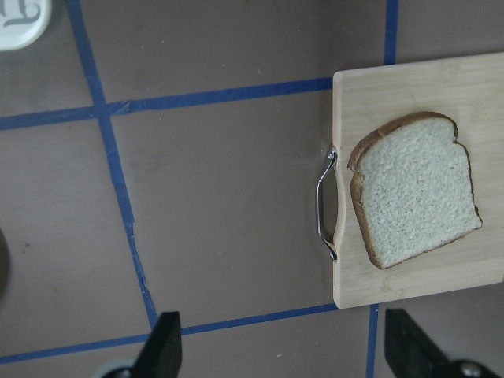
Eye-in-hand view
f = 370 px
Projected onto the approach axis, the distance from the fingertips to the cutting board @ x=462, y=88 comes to sixteen centimetres.
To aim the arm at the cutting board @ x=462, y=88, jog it sixteen centimetres right and twelve centimetres up.
